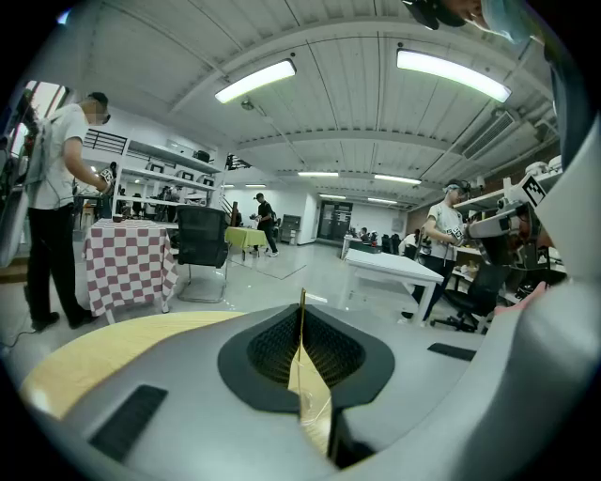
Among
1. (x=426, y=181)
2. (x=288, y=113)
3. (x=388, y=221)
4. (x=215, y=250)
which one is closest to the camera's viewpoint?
(x=215, y=250)

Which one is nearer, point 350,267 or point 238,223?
point 350,267

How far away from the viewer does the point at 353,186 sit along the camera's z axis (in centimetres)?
539.3

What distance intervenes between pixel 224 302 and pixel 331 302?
1.372 metres

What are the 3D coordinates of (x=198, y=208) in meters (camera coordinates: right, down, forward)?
(-0.974, -0.272, 1.146)

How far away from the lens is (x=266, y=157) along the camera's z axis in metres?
4.266

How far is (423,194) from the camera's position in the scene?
437.6 cm

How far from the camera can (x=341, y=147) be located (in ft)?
10.356

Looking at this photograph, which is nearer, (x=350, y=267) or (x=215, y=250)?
(x=350, y=267)

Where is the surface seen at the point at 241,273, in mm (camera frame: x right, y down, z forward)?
(-1058, 647, 2328)

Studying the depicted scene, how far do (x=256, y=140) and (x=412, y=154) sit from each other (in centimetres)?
391.3

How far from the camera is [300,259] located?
3992mm

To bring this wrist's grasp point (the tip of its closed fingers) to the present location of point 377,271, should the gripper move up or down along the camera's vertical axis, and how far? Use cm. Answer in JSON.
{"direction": "down", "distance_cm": 14.7}

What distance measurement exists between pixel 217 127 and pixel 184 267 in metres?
3.234

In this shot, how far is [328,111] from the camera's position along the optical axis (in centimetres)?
200.2

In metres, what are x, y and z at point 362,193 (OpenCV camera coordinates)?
(2.436, -1.796, 5.396)

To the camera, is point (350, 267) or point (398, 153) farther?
point (398, 153)

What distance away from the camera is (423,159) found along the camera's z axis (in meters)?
2.532

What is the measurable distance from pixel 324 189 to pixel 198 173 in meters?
4.609

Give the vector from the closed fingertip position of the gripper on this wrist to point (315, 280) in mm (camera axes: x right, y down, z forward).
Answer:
(255, 779, 2523)

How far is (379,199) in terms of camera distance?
16.840 ft

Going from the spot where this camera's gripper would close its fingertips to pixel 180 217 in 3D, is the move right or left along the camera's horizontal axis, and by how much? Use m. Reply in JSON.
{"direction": "left", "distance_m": 1.171}

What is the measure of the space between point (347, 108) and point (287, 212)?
441.0cm

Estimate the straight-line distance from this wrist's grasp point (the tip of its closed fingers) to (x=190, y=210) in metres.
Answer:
1.498

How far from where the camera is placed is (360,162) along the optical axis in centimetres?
367.1

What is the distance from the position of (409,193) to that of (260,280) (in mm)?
5938

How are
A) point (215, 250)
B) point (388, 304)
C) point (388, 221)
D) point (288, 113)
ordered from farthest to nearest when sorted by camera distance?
point (388, 221)
point (288, 113)
point (215, 250)
point (388, 304)
